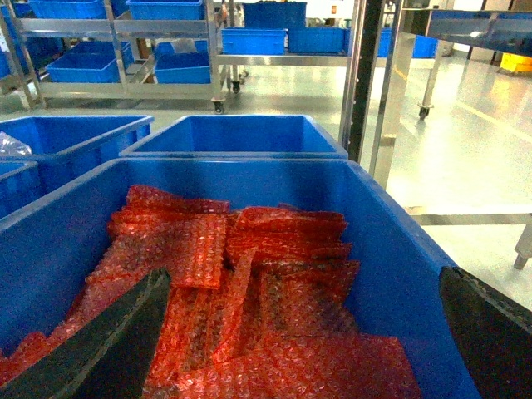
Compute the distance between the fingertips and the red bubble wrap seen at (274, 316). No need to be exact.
Looks like 22 cm.

